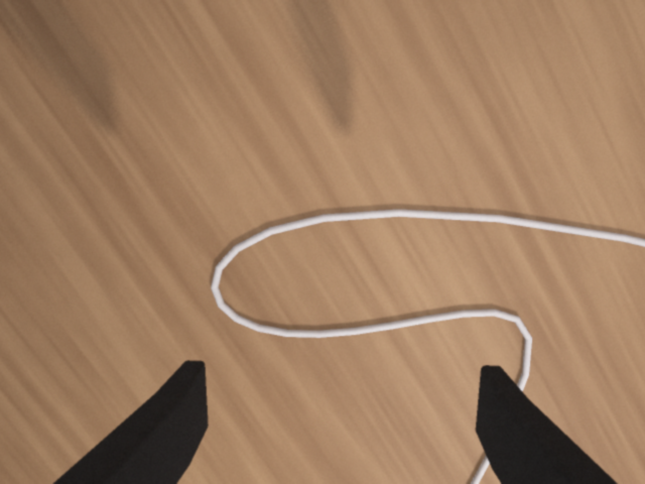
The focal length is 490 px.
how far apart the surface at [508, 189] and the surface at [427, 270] ~4.8cm
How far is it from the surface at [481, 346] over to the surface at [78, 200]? ~18.2cm
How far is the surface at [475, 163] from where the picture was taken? ~19.9cm
